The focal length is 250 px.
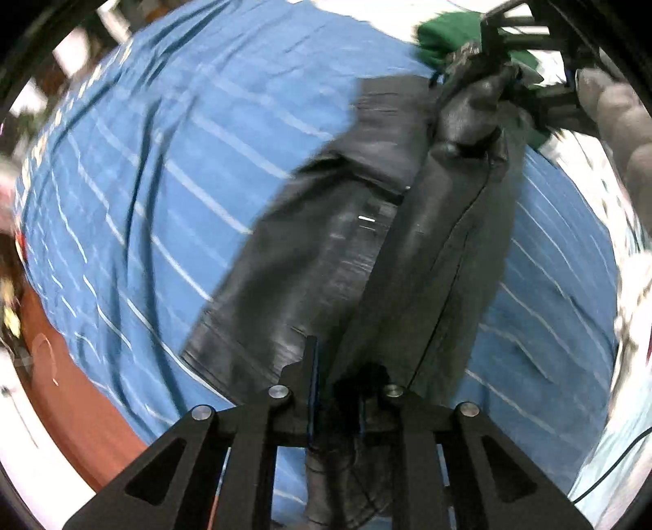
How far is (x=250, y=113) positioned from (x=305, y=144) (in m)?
0.092

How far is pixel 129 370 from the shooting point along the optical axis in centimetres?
18.8

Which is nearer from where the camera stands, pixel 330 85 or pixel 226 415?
pixel 226 415

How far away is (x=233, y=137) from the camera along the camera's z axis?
250mm

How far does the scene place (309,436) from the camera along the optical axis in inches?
2.55

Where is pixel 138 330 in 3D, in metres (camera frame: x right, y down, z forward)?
(-0.191, 0.054, 0.199)

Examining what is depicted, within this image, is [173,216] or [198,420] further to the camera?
[173,216]

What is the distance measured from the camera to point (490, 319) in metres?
0.192

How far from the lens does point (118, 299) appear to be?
0.205m

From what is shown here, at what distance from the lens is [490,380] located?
181 mm

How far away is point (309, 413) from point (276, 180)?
0.227m

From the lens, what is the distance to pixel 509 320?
191mm

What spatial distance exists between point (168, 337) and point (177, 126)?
264mm

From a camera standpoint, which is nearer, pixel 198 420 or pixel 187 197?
pixel 198 420

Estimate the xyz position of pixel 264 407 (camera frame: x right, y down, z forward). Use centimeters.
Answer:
(-2.0, 4.2, 7.1)

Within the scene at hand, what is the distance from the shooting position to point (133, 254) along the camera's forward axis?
0.213 m

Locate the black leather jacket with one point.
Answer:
(407, 253)

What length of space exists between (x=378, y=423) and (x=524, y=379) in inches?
8.83
